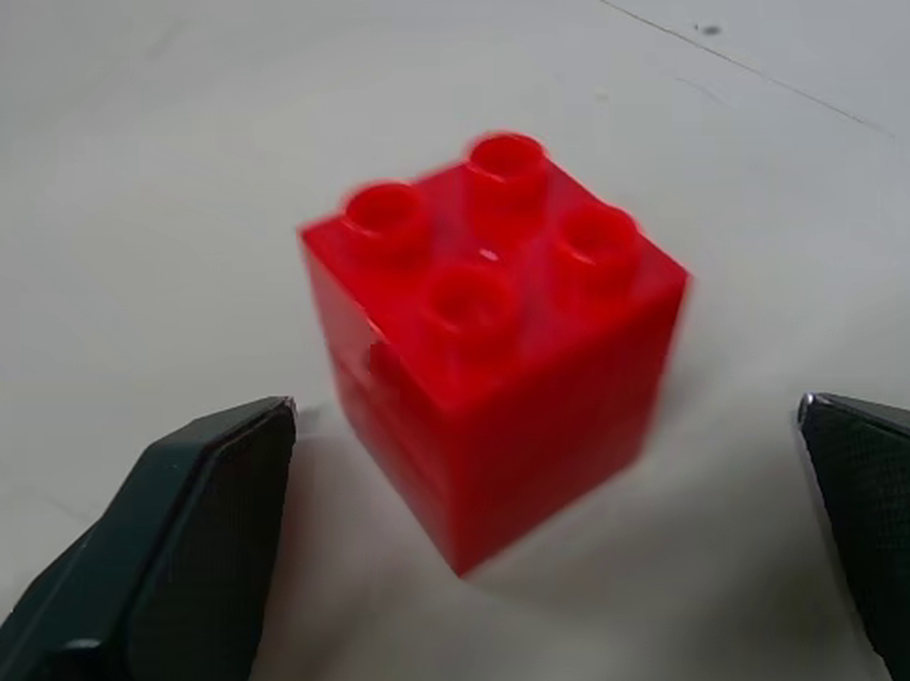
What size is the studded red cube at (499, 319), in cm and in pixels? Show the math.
True span ≈ 4.5 cm
Opposite edges: (405, 182), (608, 479)
Span in the image = √((608 − 405)² + (479 − 182)²) = 360 px
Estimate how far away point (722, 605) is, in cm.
8.7
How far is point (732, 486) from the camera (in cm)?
9.6
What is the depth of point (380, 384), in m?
0.080
